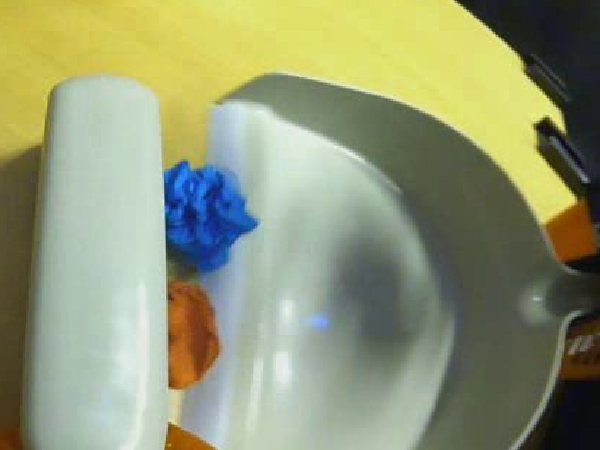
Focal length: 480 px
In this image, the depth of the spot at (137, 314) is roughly 10.9 cm.
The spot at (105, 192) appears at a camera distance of 11.7 cm.
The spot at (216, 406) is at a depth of 16.7 cm.
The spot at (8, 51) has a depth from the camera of 18.4 cm.
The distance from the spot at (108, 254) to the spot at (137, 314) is 1.9 cm.
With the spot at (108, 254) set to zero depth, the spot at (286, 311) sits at 9.2 cm.
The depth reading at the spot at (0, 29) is 18.6 cm.
